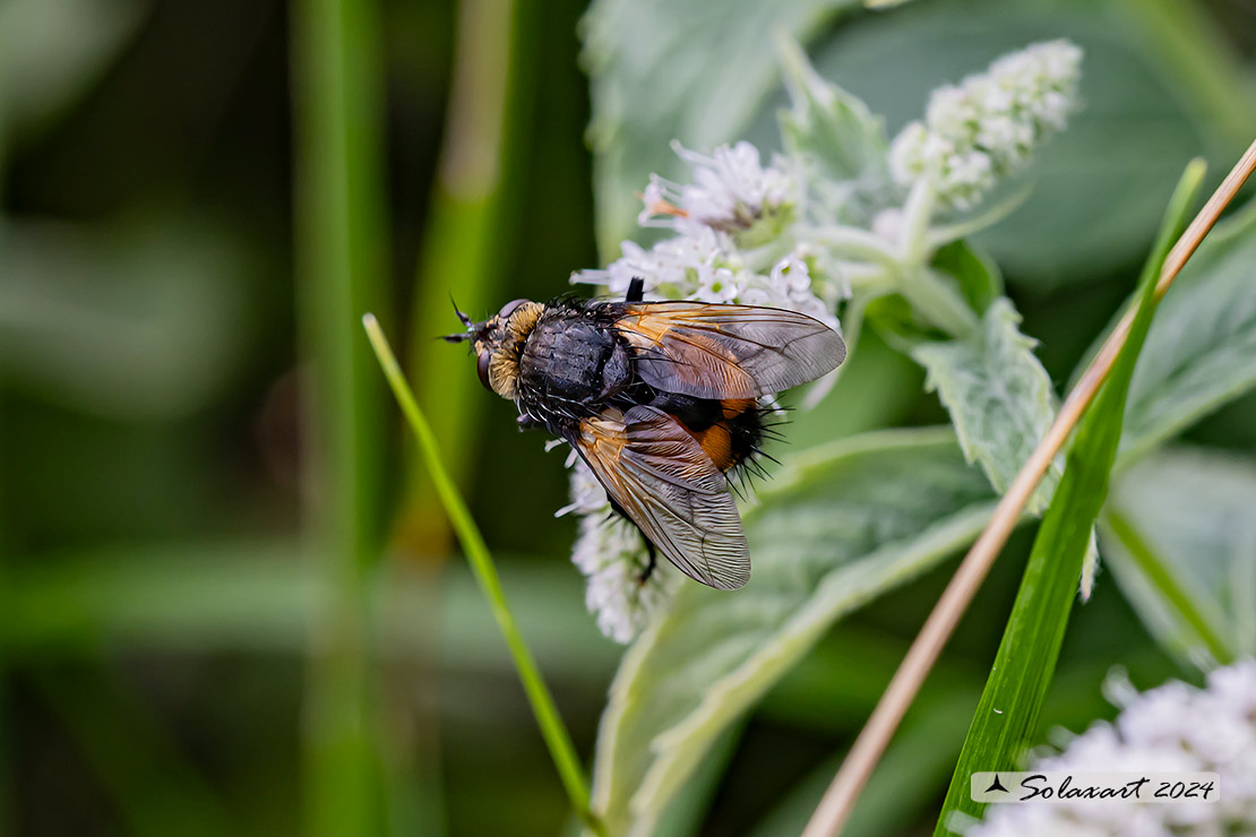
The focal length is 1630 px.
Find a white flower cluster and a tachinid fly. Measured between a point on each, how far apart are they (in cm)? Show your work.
White flower cluster: at (720, 240), depth ≈ 6.9 cm
Tachinid fly: at (655, 404), depth ≈ 7.6 cm
Gap across the image ≈ 0.7 cm
Depth gap = 7.6 - 6.9 = 0.7 cm
Total distance = sqrt(gap across the image^2 + depth gap^2) = sqrt(0.7^2 + 0.7^2) = 1.0 cm
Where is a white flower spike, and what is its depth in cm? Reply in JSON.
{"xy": [990, 123], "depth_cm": 6.8}
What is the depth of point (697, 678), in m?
0.071
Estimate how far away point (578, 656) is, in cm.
11.0
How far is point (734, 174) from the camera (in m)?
0.068
